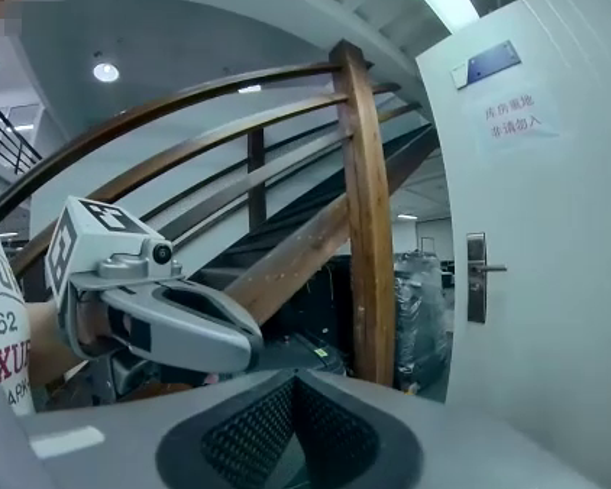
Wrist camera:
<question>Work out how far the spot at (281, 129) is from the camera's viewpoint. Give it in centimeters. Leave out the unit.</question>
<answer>247.6</answer>
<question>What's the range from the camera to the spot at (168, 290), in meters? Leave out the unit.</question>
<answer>0.155</answer>
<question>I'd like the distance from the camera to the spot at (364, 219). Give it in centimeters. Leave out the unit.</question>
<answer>103.8</answer>
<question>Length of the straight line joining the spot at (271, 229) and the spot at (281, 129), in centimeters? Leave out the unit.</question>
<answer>151.1</answer>
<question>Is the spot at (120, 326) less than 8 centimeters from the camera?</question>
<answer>no</answer>
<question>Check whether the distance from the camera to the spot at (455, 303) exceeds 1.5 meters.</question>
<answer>no</answer>
